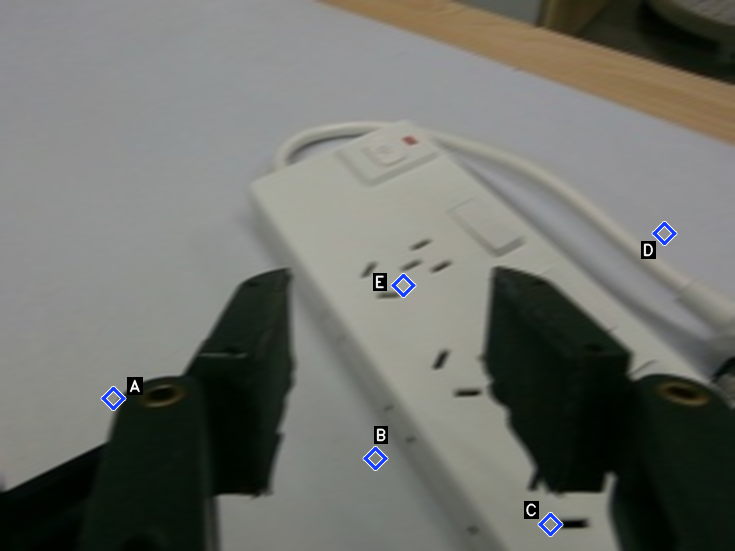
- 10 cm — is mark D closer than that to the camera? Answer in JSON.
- {"estimate": false}
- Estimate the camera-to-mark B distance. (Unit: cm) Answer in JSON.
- {"estimate_cm": 17.1}
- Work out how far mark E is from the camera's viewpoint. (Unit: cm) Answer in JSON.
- {"estimate_cm": 18.3}
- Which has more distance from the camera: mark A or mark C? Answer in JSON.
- {"estimate": "mark A"}
